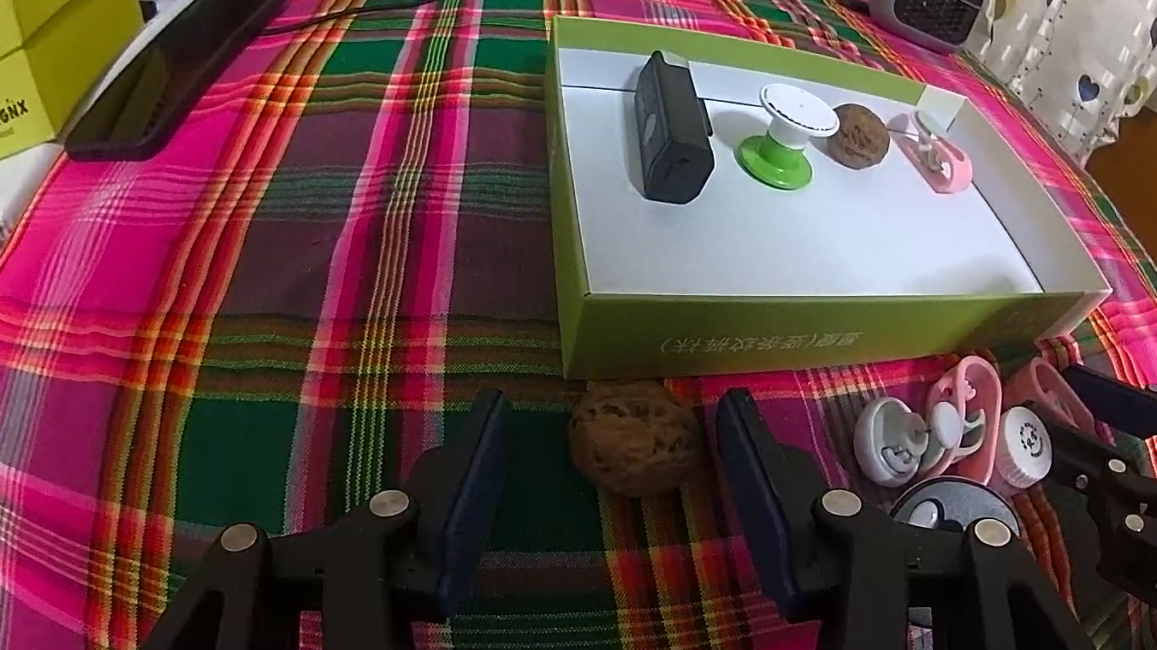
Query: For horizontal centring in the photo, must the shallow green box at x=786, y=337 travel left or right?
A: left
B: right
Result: A
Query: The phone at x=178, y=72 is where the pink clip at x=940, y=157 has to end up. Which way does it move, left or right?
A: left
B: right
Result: A
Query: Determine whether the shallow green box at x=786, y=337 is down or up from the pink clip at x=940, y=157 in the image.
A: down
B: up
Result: A
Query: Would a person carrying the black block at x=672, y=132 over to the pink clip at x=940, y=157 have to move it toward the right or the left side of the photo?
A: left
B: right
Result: B
